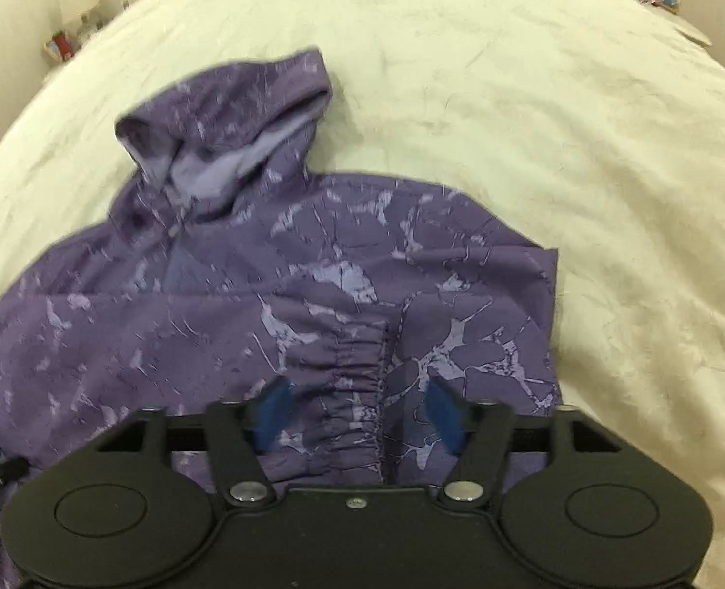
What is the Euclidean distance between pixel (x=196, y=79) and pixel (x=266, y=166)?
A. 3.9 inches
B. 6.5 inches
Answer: B
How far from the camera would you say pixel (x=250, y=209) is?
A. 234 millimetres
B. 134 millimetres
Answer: A
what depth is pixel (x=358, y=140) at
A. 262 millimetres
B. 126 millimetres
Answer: A
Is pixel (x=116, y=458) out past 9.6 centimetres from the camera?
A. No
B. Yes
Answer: A
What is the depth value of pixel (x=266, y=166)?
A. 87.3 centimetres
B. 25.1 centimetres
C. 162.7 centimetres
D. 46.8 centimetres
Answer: B
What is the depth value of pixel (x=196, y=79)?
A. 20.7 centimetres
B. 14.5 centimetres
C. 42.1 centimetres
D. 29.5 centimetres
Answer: D
